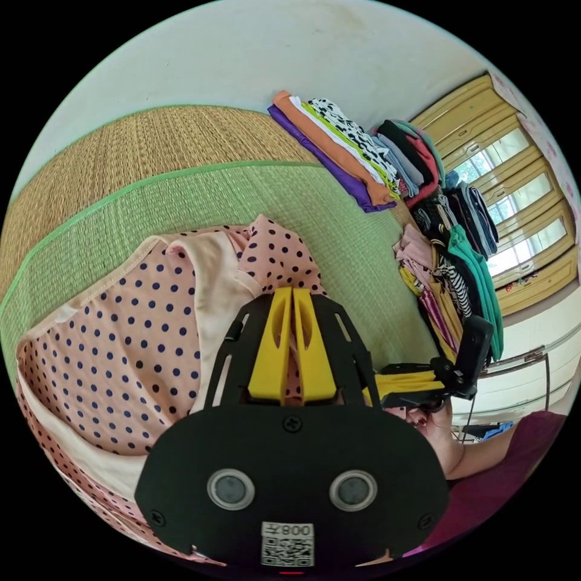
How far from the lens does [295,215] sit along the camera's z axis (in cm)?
30.5

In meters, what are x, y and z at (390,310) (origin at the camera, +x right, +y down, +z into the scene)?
(0.240, 0.038, 0.379)

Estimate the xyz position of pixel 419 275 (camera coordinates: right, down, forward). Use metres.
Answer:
(0.394, -0.060, 0.440)

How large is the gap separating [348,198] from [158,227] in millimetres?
490

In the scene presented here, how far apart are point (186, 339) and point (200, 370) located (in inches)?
1.42

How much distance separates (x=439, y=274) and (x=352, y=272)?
31.7 centimetres

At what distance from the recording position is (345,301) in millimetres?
302

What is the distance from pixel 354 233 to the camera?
0.399 meters

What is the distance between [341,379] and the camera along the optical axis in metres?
0.066

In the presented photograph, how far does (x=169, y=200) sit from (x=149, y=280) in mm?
126

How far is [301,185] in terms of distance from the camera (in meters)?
0.351

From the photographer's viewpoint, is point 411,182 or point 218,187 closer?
point 218,187

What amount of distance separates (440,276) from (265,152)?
1.942ft

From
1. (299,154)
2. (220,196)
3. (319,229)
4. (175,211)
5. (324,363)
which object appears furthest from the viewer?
(299,154)

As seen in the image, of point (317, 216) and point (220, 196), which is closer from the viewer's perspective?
point (220, 196)

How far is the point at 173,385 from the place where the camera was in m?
0.137

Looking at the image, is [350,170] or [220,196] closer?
[220,196]

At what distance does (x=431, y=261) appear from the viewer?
457mm

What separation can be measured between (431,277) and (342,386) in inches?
21.60

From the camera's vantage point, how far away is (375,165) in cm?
36.2

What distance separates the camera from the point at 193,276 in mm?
175

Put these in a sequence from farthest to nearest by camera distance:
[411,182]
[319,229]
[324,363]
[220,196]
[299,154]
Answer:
1. [411,182]
2. [299,154]
3. [319,229]
4. [220,196]
5. [324,363]

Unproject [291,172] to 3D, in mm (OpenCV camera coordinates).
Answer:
(-3, -296, 349)
